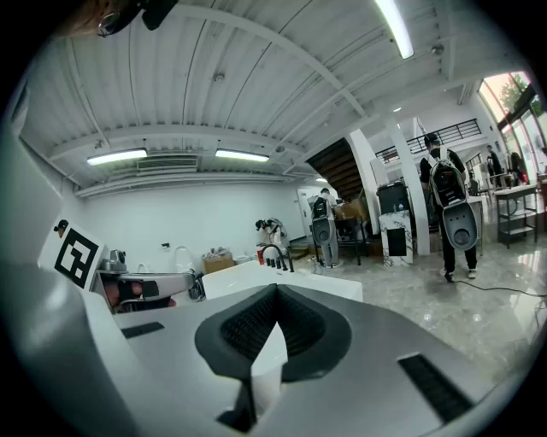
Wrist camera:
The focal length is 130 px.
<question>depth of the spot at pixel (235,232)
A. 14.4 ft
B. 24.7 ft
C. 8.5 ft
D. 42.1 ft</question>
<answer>A. 14.4 ft</answer>
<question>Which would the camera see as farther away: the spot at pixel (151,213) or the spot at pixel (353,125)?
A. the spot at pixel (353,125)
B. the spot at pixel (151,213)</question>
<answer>B. the spot at pixel (151,213)</answer>
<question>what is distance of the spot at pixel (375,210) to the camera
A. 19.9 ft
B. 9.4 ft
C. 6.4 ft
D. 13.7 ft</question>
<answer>B. 9.4 ft</answer>
